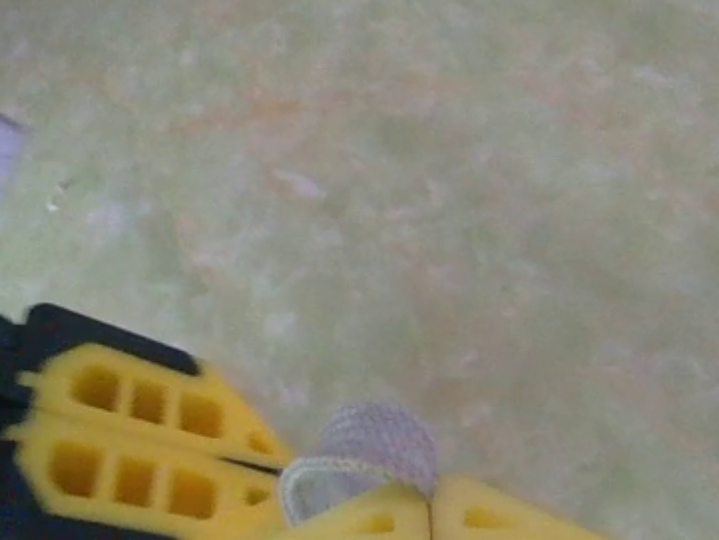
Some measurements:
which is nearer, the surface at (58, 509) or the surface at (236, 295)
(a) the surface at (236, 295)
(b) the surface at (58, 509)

(b) the surface at (58, 509)

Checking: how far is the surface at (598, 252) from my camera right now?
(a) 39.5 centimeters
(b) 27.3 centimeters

(b) 27.3 centimeters

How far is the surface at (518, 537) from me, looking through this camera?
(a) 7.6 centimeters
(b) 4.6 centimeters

(a) 7.6 centimeters

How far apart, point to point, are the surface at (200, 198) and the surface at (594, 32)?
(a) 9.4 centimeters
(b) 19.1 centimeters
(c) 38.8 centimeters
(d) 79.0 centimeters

(b) 19.1 centimeters

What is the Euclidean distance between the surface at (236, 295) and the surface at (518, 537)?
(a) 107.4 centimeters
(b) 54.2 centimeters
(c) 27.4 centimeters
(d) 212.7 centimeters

(c) 27.4 centimeters

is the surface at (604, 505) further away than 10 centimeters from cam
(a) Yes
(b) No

(a) Yes

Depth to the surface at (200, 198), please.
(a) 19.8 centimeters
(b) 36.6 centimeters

(b) 36.6 centimeters

